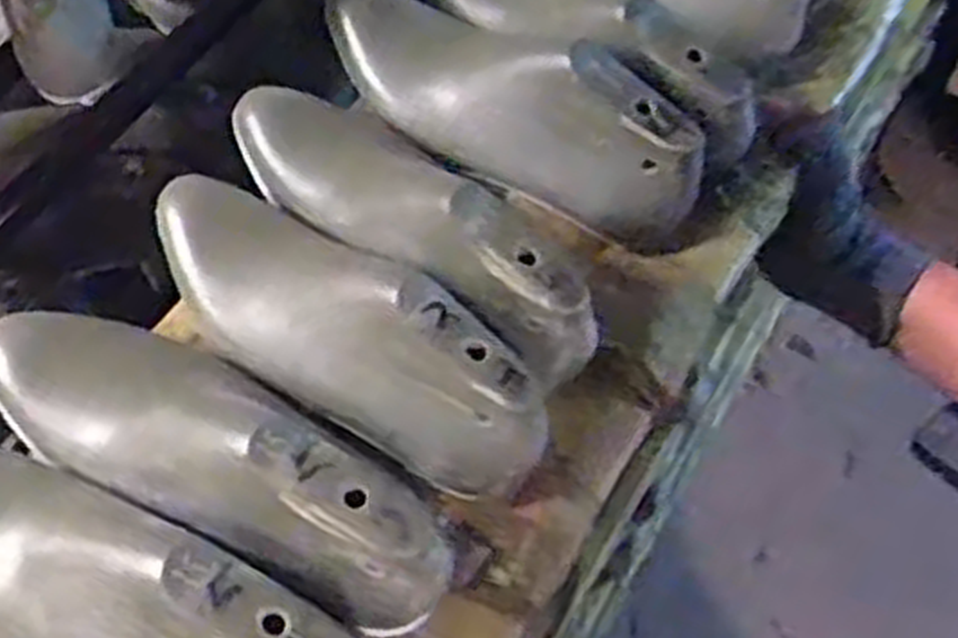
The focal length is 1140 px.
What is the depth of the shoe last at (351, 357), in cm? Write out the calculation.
Edge pixels: (156, 212), (544, 454)
Real size ≈ 21.3 cm
Apparent size = √((544 − 156)² + (454 − 212)²) = 457 px
Distance = focal length × real size / apparent size = 1140 × 21.3 / 457 = 53.1 cm
